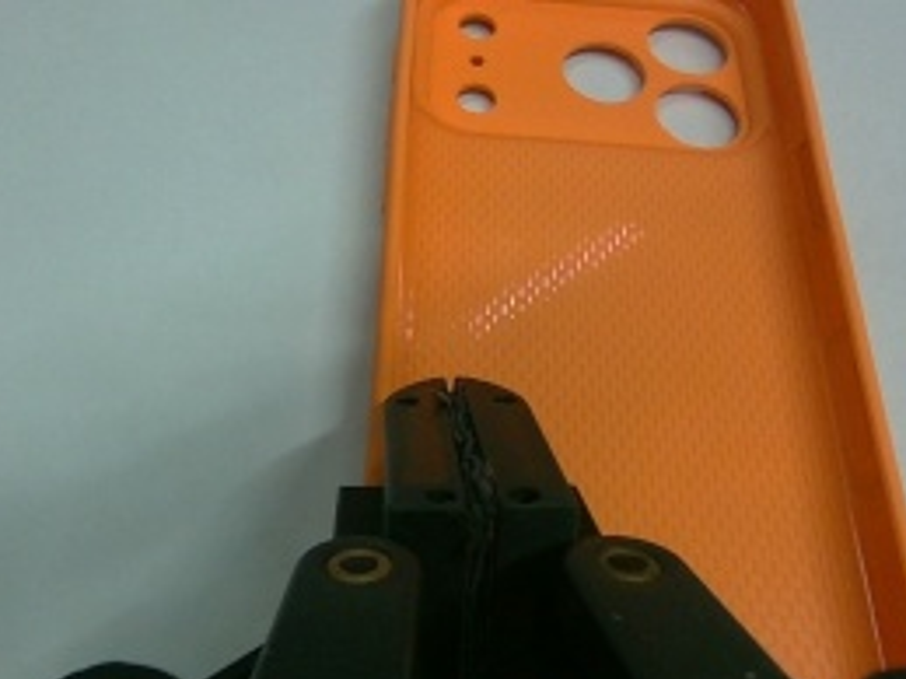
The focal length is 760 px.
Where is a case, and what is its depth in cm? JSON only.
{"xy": [634, 316], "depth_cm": 12.9}
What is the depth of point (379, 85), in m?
0.152
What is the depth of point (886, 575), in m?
0.109
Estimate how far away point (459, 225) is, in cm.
13.5
